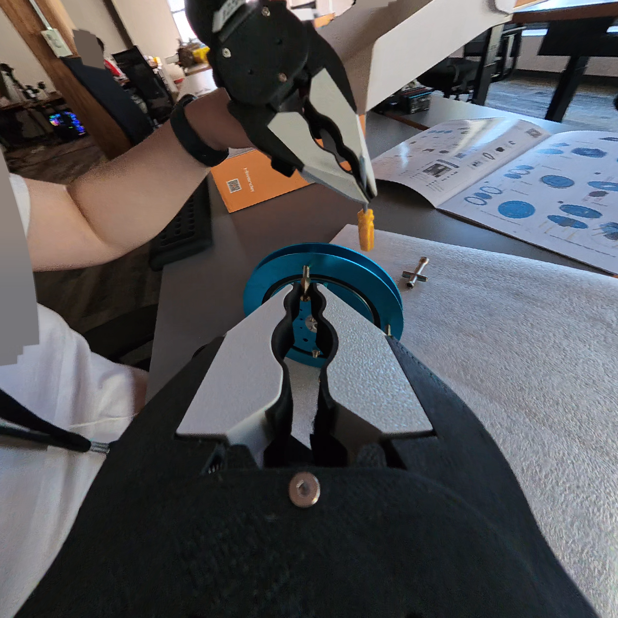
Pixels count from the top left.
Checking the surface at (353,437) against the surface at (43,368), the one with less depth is the surface at (353,437).
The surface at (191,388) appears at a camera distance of 7.5 cm.
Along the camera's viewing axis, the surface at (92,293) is 166.9 cm out.
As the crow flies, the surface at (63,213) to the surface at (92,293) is 176.2 cm.
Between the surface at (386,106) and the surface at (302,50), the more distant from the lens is the surface at (386,106).
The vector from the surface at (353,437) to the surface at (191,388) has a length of 4.8 cm.
